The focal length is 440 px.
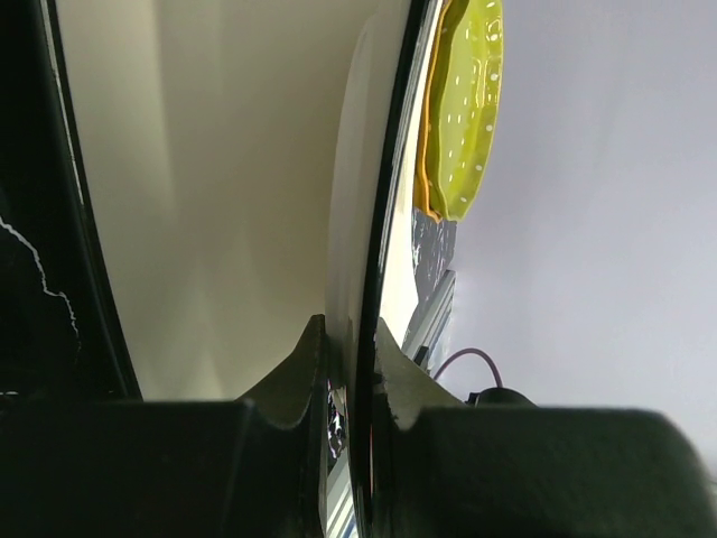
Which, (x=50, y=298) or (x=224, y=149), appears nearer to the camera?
(x=50, y=298)

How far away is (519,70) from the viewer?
0.58 metres

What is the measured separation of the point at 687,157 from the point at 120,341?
26.68 inches

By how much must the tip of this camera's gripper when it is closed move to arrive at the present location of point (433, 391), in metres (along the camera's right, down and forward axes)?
(0.016, 0.004, -0.064)

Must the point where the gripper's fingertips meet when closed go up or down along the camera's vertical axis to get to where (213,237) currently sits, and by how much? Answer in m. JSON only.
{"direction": "up", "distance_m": 0.032}

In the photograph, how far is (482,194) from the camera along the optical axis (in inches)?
26.24

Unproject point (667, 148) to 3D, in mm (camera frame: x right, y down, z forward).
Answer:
(399, -162, 562)

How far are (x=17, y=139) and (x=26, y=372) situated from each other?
53mm

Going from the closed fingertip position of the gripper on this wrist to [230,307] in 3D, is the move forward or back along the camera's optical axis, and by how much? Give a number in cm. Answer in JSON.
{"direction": "forward", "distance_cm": 2.1}

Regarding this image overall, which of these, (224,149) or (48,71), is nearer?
(48,71)

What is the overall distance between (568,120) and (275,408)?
0.64 metres

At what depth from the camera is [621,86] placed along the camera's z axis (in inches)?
21.74

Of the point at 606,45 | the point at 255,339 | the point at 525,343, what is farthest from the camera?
the point at 525,343

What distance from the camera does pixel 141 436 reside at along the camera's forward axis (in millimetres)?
32

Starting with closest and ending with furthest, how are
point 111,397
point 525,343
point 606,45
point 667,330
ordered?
point 111,397 → point 606,45 → point 667,330 → point 525,343

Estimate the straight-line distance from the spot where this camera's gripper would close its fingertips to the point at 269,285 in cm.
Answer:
6.0

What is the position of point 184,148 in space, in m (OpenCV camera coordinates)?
(-0.054, -0.038, 0.134)

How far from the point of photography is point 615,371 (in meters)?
0.72

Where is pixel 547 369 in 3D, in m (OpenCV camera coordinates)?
(0.327, 0.168, 0.760)

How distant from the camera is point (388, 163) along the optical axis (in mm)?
91

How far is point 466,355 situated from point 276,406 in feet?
2.50

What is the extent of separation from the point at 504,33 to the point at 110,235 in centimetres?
60.4

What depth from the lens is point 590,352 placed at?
719 millimetres

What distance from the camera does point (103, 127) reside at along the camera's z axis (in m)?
0.11

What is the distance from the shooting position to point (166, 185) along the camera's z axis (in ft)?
0.43

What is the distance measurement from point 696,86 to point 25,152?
26.70 inches

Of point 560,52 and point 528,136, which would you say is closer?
point 560,52
